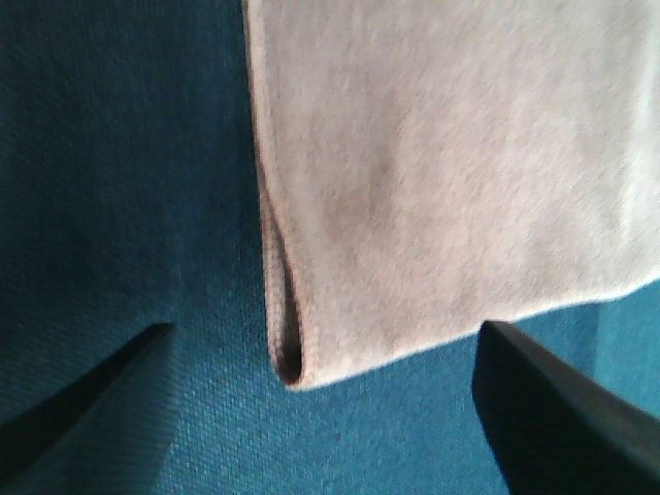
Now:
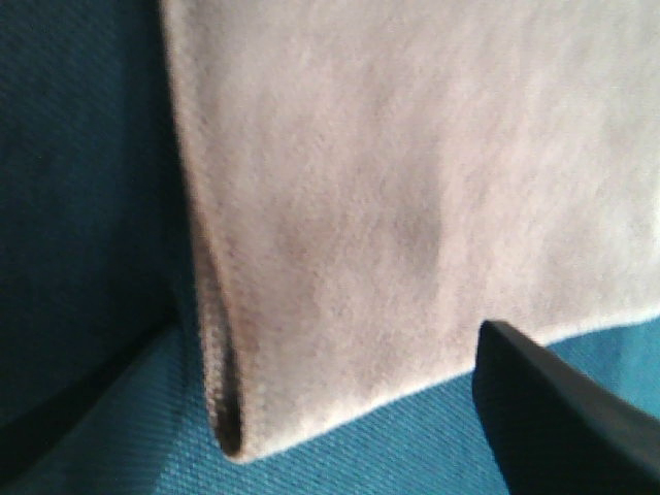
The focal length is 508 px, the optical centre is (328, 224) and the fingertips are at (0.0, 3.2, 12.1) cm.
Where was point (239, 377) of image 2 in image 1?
[301, 320]
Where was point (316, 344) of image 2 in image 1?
[352, 304]
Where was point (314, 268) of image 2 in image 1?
[350, 245]
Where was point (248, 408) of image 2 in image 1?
[307, 343]
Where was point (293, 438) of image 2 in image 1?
[337, 372]
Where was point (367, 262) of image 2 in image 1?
[390, 242]
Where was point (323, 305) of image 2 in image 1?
[357, 274]
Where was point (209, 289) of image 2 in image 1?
[274, 258]
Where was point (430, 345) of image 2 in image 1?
[439, 311]
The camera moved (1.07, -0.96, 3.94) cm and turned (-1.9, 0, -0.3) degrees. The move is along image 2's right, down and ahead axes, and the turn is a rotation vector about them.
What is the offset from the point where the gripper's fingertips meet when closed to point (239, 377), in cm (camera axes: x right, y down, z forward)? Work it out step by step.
In image 1: (301, 320)
Lens distortion: small
Without the rotation = (301, 320) rotated by (1.9, 0, 0.3) degrees = (301, 303)
Parallax in y = 303 - 377 = -74 px
Pixels from centre = 303 - 224 = 79 px
Depth = (focal length * move down - pixels from centre * move ahead) / parallax = (508 * (-0.96) - 79 * 3.94) / (-74) = (-487.68 - 311.26) / (-74) = -798.94 / (-74) = 10.8 cm
Right of the camera = (x - centre x) * depth / focal length = (239 - 328) * 10.8 / 508 = -1.9 cm
Down from the camera = (y - centre y) * depth / focal length = (377 - 224) * 10.8 / 508 = 3.3 cm
From the fingertips = (right, down, depth) - fingertips = (-1.9, 3.3, 10.8) - (0.0, 3.2, 12.1) = (-1.9, 0.1, -1.3) cm
Between the fingers? yes
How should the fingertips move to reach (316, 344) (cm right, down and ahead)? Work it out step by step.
In image 1: (352, 304)
Lens distortion: small
Without the rotation = (352, 304) rotated by (1.9, 0, 0.3) degrees = (352, 287)
Parallax in y = 287 - 344 = -57 px
Pixels from centre = 287 - 224 = 63 px
Depth = (focal length * move down - pixels from centre * move ahead) / parallax = (508 * (-0.96) - 63 * 3.94) / (-57) = (-487.68 - 248.22) / (-57) = -735.9 / (-57) = 12.9 cm
Right of the camera = (x - centre x) * depth / focal length = (316 - 328) * 12.9 / 508 = -0.3 cm
Down from the camera = (y - centre y) * depth / focal length = (344 - 224) * 12.9 / 508 = 3.0 cm
From the fingertips = (right, down, depth) - fingertips = (-0.3, 3.0, 12.9) - (0.0, 3.2, 12.1) = (-0.3, -0.2, 0.8) cm
Between the fingers? maybe
